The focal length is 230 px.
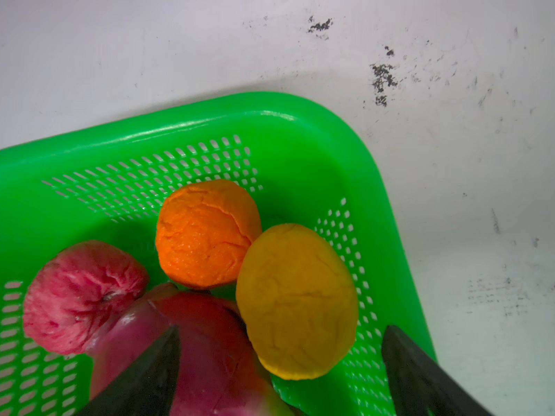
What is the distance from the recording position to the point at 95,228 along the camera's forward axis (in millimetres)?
198

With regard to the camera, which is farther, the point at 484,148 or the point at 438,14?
the point at 438,14

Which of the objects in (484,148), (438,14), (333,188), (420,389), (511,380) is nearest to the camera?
(420,389)

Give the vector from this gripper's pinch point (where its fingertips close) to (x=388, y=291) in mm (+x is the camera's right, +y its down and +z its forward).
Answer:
(49, -14, 12)

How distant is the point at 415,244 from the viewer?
7.92 inches

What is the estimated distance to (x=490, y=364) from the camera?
0.178 meters

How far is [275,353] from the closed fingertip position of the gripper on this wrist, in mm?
20

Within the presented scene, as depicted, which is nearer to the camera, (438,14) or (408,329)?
(408,329)

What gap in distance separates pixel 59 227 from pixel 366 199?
0.219m

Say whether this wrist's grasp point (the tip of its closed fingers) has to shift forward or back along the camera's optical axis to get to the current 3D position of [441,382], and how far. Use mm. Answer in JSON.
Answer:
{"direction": "back", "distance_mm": 31}

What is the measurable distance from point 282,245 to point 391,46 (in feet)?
0.810

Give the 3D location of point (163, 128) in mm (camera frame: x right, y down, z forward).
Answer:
(-65, -42, 133)

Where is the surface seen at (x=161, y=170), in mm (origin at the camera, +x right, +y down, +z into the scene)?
(-78, -24, 159)

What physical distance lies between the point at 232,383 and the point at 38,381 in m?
0.153

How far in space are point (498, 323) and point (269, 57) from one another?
12.34 inches

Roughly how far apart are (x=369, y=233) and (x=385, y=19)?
0.258 meters

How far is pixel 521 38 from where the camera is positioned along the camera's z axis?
0.233m

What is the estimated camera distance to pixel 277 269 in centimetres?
11.6

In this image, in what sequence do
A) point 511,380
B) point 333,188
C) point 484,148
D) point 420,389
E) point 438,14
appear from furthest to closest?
point 438,14 > point 484,148 > point 511,380 > point 333,188 > point 420,389

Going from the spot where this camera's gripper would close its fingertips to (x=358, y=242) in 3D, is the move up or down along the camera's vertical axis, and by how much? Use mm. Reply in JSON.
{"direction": "up", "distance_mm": 33}

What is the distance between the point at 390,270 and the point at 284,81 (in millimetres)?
212

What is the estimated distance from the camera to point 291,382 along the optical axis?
18.7 centimetres

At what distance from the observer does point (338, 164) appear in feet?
0.415

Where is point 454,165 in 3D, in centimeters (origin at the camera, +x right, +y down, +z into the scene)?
(16.5, -3.7, 21.2)

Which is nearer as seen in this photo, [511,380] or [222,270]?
[222,270]

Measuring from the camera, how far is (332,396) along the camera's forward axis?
0.589 ft

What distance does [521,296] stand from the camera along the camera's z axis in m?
0.186
